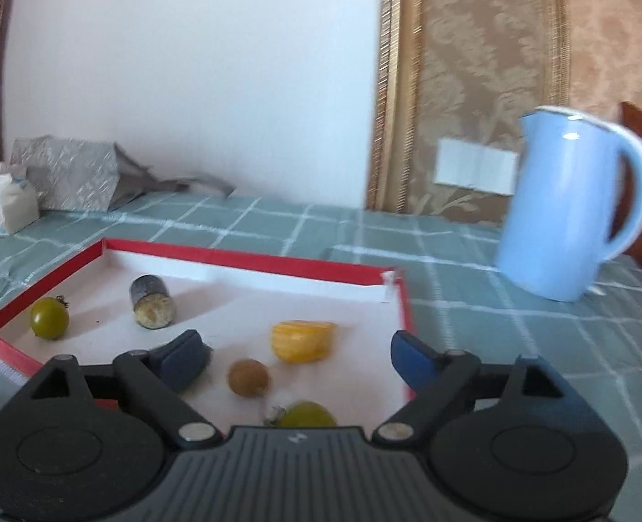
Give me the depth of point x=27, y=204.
Close to 0.407 m.
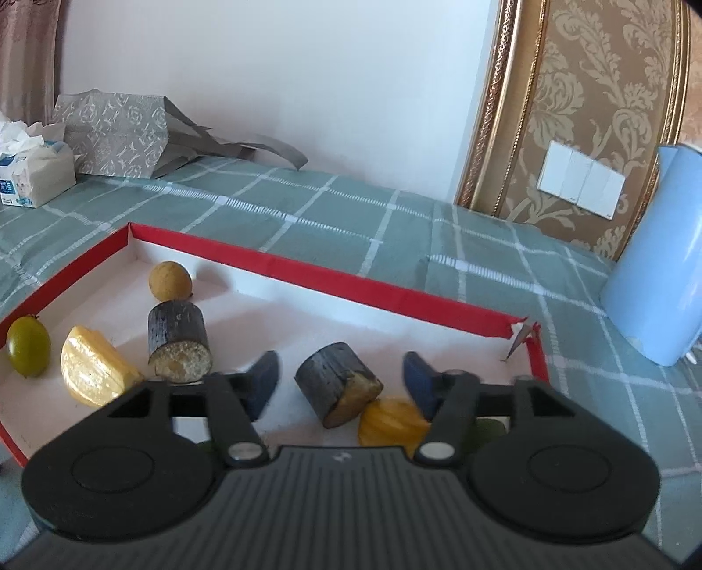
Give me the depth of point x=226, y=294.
Close to 0.225 m.
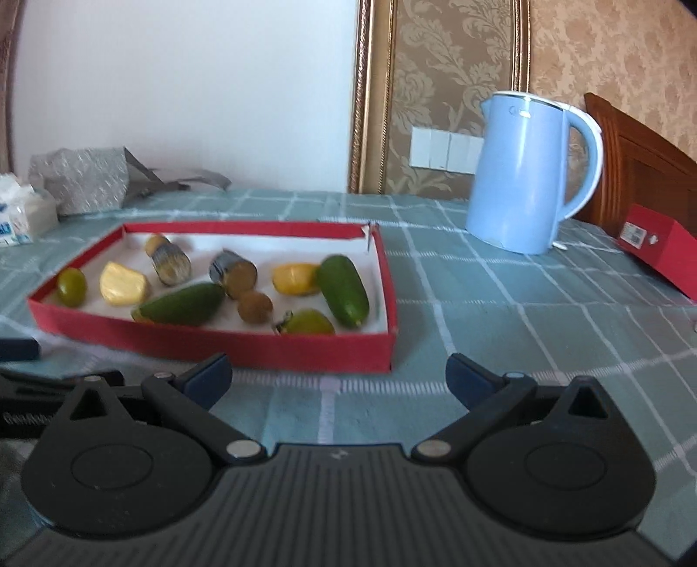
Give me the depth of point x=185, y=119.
Close to 0.701 m.
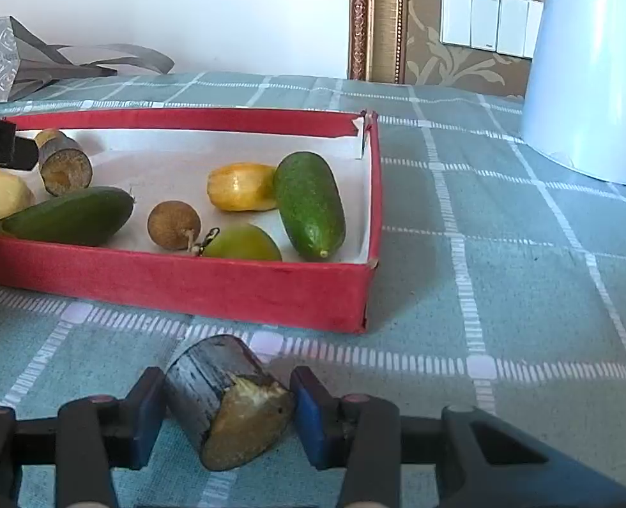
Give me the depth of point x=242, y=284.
Close to 0.184 m.
